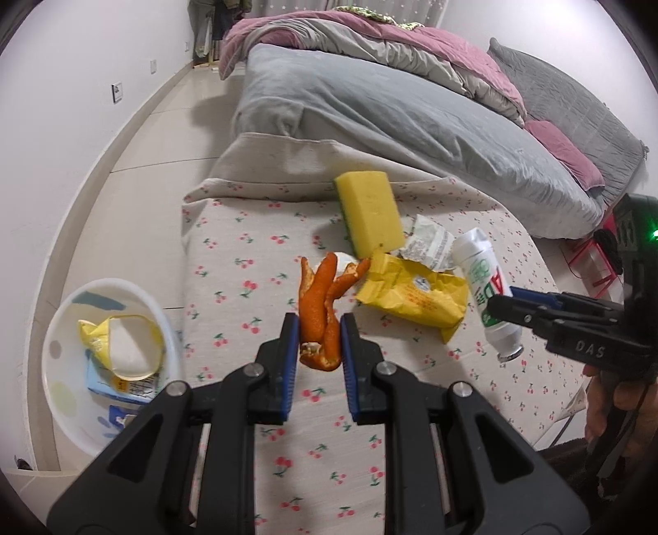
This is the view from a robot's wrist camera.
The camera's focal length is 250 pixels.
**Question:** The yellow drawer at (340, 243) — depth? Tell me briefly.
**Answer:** I can't find the yellow drawer in this picture.

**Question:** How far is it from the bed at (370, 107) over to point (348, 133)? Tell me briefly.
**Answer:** The distance from the bed at (370, 107) to point (348, 133) is 54mm.

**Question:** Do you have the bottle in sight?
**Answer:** yes

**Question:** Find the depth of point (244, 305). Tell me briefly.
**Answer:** The scene depth at point (244, 305) is 210mm.

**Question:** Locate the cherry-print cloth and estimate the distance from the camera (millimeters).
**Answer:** (247, 264), 235mm

